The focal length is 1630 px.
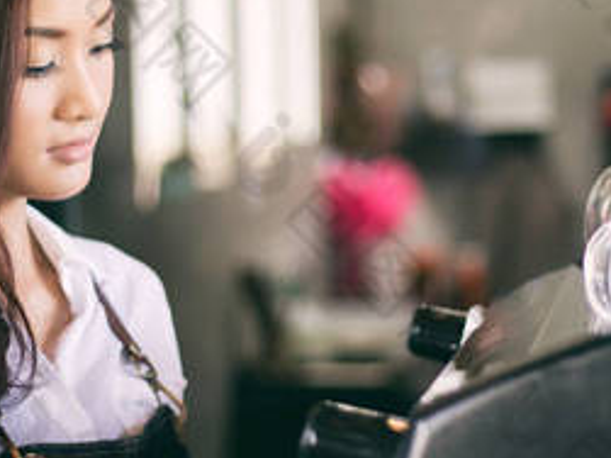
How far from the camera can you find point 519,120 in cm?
656

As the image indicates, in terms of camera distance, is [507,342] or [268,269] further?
[268,269]

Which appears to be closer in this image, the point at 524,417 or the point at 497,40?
the point at 524,417

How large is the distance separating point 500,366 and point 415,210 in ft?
18.7

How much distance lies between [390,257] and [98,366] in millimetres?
4550

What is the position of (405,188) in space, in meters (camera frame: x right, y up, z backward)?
(0.37, 0.15, -6.06)

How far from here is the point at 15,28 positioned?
4.85 ft

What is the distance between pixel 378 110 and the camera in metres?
6.38

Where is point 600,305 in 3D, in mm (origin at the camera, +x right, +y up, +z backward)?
(224, -58, -1235)

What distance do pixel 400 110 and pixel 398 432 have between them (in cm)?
573

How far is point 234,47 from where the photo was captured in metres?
4.55

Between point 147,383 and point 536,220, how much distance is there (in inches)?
180

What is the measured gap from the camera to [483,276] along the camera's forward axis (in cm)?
596

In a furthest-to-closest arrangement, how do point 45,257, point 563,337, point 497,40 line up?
1. point 497,40
2. point 45,257
3. point 563,337

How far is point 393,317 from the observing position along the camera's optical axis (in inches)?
205

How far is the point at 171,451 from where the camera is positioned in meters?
1.61

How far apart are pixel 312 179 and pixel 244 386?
1.59 meters

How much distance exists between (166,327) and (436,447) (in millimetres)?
879

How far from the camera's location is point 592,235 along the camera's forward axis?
1381 millimetres

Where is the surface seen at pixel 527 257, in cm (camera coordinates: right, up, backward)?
(82, -10, -605)

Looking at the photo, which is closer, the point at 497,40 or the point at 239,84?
the point at 239,84

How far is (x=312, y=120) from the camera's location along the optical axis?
595 centimetres

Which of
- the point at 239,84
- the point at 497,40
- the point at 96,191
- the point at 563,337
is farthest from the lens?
the point at 497,40
